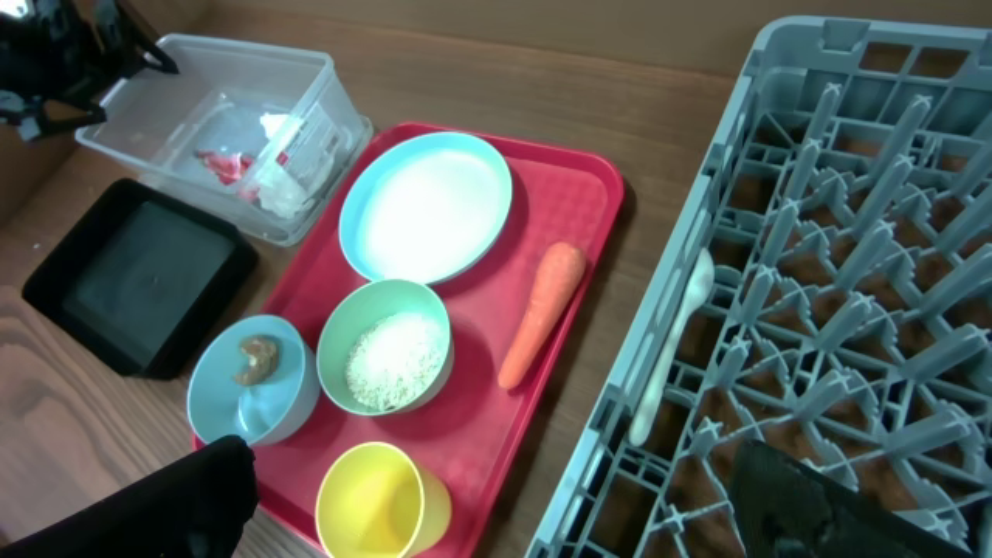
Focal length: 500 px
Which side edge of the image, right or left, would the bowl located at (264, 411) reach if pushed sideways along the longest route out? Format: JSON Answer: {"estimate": "right"}
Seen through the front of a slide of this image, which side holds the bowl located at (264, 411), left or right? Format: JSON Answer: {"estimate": "left"}
